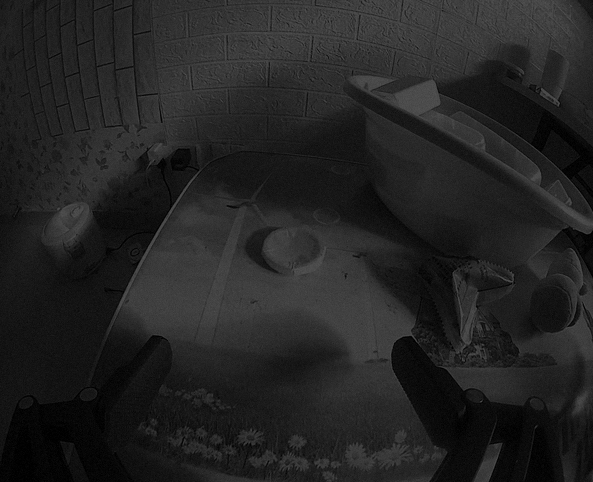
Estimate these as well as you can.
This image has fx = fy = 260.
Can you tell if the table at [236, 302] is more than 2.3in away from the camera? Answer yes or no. yes
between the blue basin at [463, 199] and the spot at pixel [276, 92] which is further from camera The spot at pixel [276, 92] is more distant.
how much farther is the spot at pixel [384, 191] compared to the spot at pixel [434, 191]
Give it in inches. Roughly 1.9in.
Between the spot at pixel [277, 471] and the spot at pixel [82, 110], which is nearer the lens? The spot at pixel [277, 471] is nearer the lens.
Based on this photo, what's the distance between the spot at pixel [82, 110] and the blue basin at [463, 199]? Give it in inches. My estimate is 37.3in.
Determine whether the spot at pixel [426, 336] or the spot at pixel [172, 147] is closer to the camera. That would be the spot at pixel [426, 336].
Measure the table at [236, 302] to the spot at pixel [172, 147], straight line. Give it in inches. Around 27.4in, point to point.
